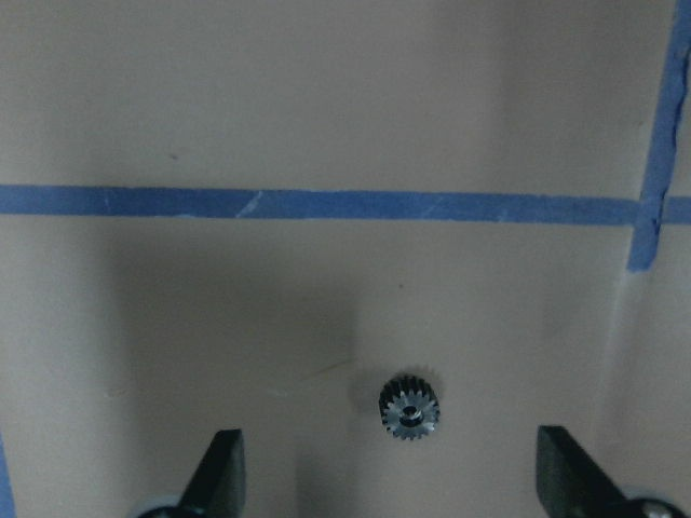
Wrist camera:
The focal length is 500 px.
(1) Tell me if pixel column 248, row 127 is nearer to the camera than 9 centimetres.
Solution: nope
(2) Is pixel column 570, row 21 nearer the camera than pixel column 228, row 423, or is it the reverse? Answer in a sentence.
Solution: Pixel column 570, row 21 is in front.
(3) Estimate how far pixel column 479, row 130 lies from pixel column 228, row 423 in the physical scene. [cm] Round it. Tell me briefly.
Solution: 14 centimetres
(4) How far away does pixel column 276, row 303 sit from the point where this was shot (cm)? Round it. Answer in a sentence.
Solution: Pixel column 276, row 303 sits about 18 centimetres away.
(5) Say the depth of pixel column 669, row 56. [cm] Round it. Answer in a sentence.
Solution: The depth is 16 centimetres.
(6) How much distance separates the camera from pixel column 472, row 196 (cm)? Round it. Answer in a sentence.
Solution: It's about 17 centimetres away.
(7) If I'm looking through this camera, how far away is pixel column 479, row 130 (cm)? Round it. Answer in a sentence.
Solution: Its depth is about 17 centimetres.
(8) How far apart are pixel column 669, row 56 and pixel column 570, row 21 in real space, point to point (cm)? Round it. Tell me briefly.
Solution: approx 4 centimetres
